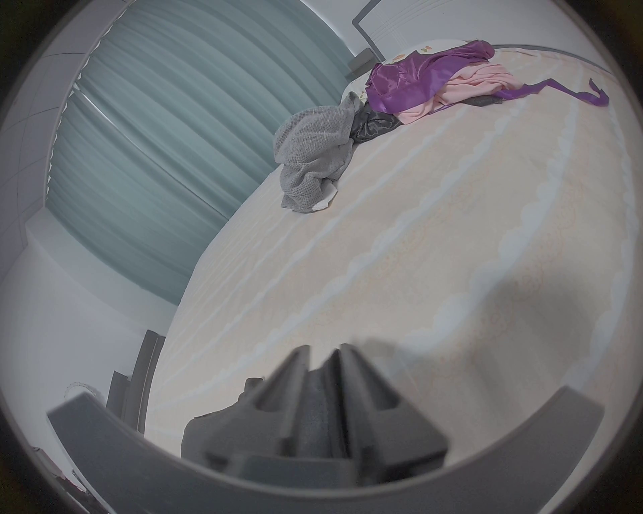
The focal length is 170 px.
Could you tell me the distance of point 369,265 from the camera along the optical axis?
13.5 cm

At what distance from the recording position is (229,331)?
229mm

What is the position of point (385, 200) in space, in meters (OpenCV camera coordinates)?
(0.065, -0.057, 0.164)

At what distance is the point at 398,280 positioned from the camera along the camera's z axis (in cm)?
11.1

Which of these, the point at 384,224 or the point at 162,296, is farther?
the point at 162,296

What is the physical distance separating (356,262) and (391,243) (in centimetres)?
3.3

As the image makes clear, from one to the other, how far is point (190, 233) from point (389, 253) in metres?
1.859

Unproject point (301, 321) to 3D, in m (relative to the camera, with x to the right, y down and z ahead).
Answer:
(-0.017, 0.057, 0.150)

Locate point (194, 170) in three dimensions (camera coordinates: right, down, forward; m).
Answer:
(-1.020, -0.705, 1.118)

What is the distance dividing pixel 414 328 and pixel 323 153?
276 mm

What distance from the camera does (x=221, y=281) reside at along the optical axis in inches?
15.43

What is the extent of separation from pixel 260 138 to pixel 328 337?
1.469m

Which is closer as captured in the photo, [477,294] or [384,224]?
[477,294]

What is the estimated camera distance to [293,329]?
15.0 cm

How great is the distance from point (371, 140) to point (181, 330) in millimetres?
757

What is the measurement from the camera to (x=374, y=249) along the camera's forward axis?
14.0 cm

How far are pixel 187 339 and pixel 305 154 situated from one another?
1.692 ft

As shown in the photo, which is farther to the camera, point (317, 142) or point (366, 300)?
point (317, 142)

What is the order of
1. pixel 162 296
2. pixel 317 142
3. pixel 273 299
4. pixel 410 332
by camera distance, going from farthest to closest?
pixel 162 296
pixel 317 142
pixel 273 299
pixel 410 332

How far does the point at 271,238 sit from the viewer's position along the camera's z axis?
1.015ft

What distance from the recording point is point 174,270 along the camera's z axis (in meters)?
1.632

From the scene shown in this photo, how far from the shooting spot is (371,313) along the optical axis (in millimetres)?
112

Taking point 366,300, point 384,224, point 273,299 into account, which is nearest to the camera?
point 366,300
